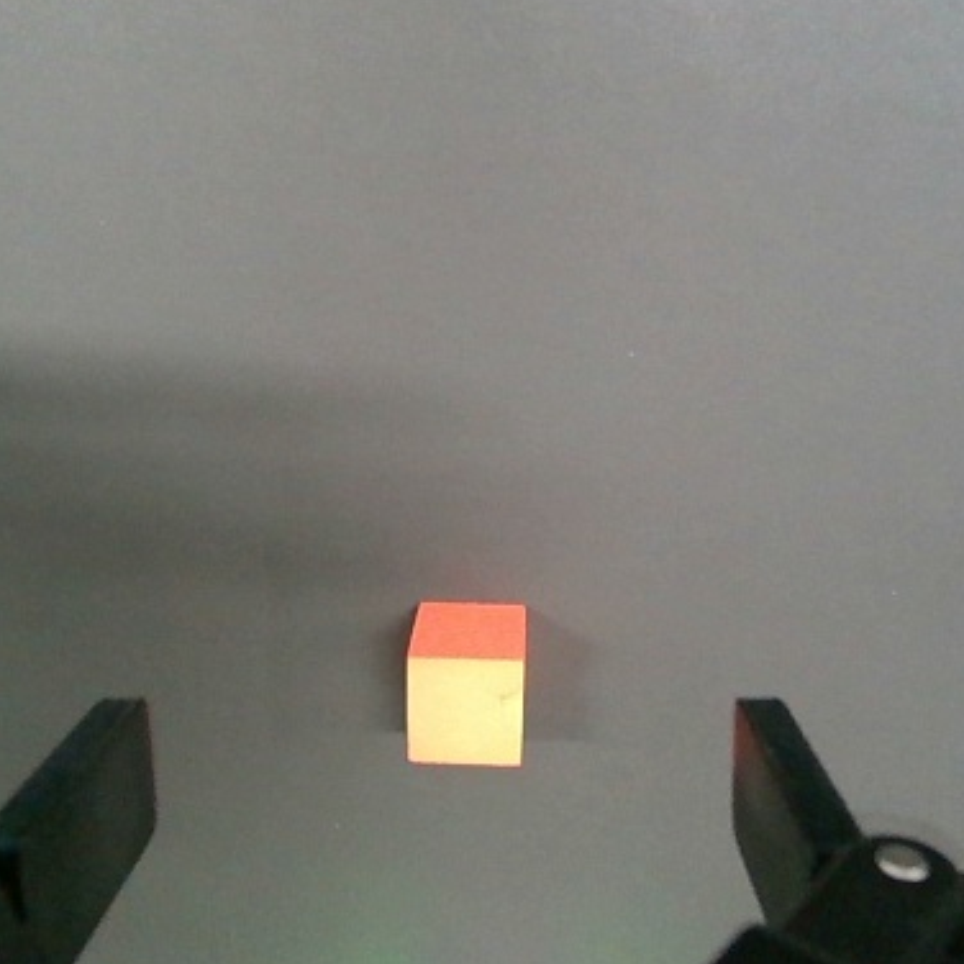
The orange block is approximately 0.06 meters in width.
The orange block lies at roughly 0.52 meters from the camera.
